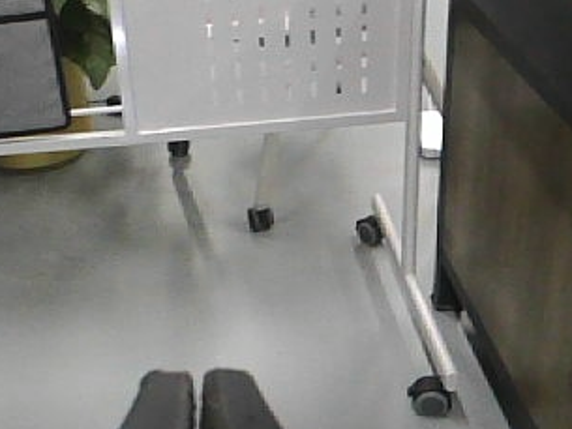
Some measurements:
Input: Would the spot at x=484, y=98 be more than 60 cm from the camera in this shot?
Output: yes
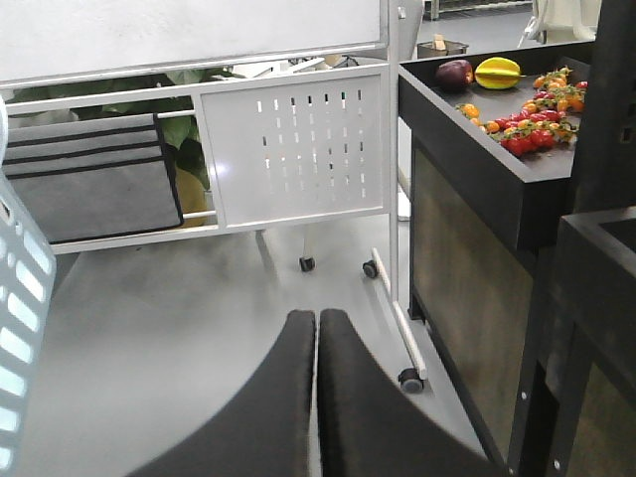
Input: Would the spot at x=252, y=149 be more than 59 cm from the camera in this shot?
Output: yes
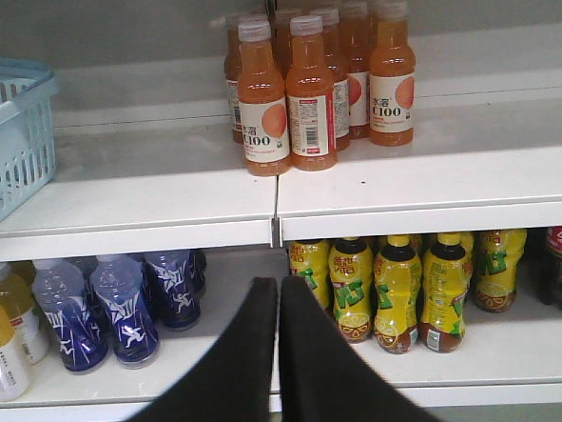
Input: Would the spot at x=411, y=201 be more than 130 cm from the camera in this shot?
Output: no
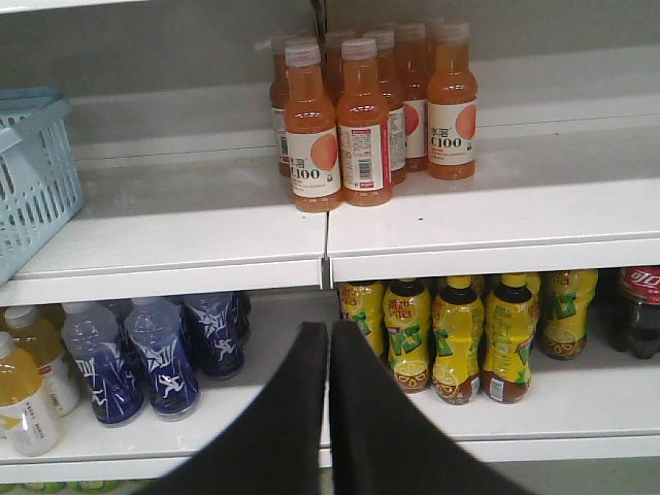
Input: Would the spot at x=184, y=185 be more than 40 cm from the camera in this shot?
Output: yes
